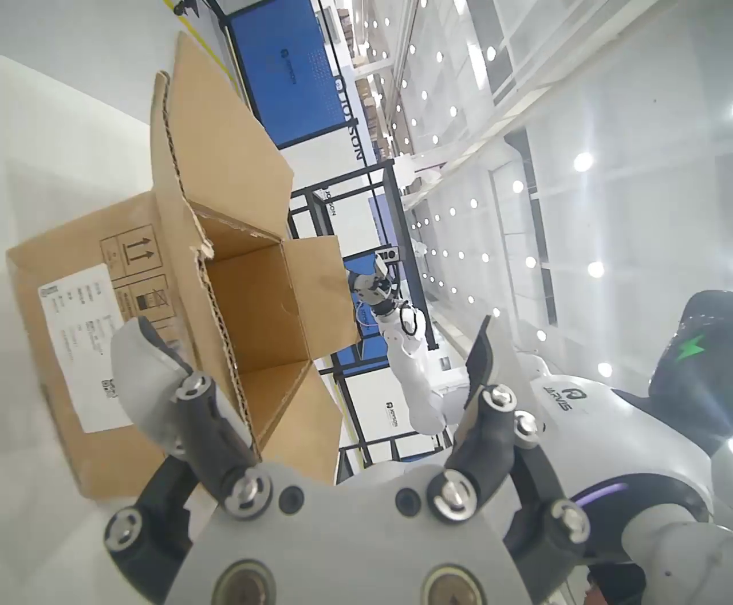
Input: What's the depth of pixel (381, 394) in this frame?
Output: 3.52 m
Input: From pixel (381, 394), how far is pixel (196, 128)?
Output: 3.57 m
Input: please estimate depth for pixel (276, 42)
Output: 2.75 m
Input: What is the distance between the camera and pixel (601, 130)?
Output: 3.60 m
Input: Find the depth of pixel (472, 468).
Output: 0.06 m
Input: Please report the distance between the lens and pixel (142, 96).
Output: 1.36 m
